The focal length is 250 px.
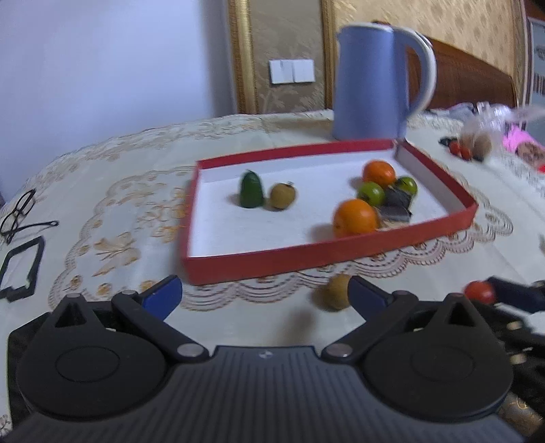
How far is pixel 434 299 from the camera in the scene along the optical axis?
170mm

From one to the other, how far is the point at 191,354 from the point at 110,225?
0.29 metres

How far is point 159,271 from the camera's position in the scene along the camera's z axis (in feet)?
0.72

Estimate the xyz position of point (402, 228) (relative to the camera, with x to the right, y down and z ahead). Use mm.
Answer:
(120, 11, 198)

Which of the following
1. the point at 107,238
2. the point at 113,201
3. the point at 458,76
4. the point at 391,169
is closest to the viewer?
the point at 107,238

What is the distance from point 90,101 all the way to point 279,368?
1058mm

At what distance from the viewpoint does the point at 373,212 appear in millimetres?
209

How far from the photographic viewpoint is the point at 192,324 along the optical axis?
175 mm

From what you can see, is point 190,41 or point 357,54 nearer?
point 357,54

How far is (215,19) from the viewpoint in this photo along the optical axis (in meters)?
0.71

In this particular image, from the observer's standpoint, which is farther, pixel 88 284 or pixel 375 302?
pixel 88 284

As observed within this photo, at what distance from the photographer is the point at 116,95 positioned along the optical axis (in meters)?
0.76

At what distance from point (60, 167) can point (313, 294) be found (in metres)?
0.70

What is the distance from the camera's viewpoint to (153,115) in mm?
848

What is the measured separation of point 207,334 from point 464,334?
0.534 feet

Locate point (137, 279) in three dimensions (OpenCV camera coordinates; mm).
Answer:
(-119, 60, 211)

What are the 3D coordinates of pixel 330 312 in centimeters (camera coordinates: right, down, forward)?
(4.9, 7.2, 17.6)

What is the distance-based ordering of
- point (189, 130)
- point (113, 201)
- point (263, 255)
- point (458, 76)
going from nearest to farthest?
point (263, 255) < point (113, 201) < point (189, 130) < point (458, 76)

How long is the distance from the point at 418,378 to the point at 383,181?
26.9 cm

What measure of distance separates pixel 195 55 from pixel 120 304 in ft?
3.12

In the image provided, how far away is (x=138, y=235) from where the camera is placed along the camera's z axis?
10.40 inches

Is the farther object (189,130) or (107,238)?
(189,130)

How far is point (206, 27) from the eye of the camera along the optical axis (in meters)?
0.72
